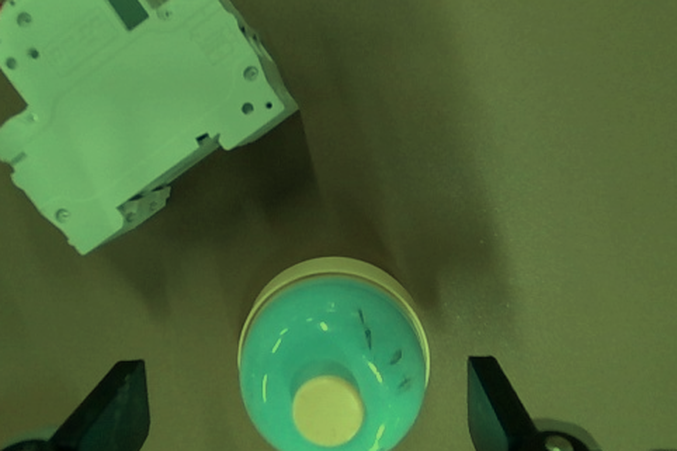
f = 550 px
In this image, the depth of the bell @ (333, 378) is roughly 151 mm.
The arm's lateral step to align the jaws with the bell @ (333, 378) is 8 mm to the right.
